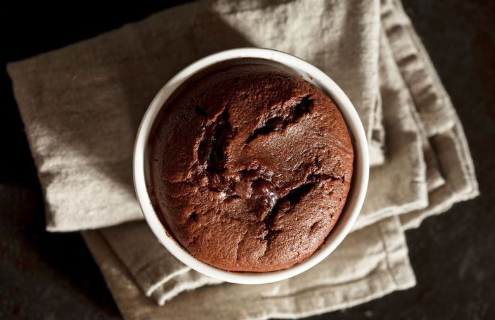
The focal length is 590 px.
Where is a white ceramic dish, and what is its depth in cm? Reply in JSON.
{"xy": [280, 63], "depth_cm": 24.3}
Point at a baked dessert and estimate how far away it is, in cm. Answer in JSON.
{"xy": [250, 169], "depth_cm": 22.7}
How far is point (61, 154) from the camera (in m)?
0.282
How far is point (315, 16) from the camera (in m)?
0.274
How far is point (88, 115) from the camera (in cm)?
28.1
